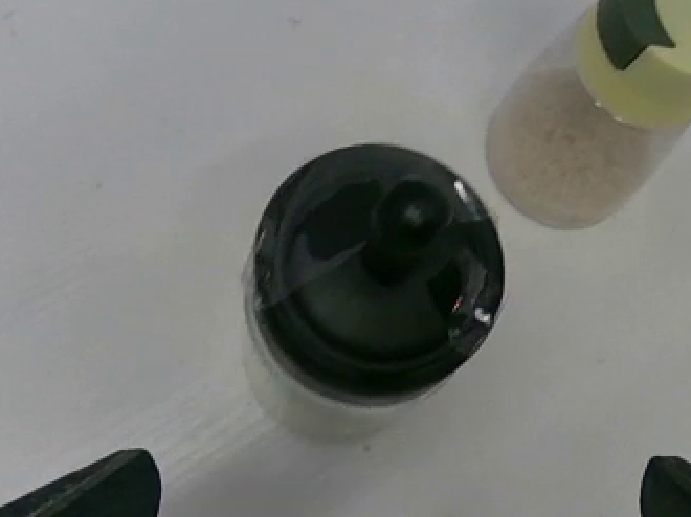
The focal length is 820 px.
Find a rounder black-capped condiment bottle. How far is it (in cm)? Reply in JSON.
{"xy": [375, 271], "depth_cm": 18.3}
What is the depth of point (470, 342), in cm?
19.6
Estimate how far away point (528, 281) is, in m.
0.32
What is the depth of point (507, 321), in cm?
31.3
